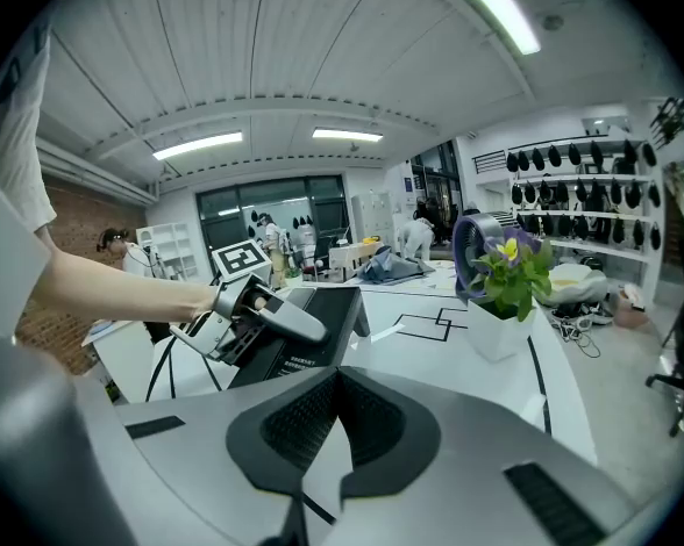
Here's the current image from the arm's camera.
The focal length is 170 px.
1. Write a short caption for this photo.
A gripper's view of a white table with potted flowers in a busy workshop.
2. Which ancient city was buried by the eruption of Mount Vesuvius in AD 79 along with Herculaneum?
Pompeii was buried by that eruption along with Herculaneum.
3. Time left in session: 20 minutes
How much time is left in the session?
There are 20 minutes left in the session.
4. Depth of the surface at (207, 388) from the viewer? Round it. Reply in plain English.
In this image, the depth of the surface at (207, 388) is roughly 0.2 meters.
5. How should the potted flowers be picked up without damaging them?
Hold the white pot firmly by its sides and keep it upright, without squeezing the leaves or petals.
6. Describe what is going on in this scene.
A wide-angle view shows a bright workshop with a white table, where an arm reaches in with a device worn or held at the hand. A potted plant with flowers stands on the table, and several people are busy in the background. Shelves along the right side hold rows of dark objects.
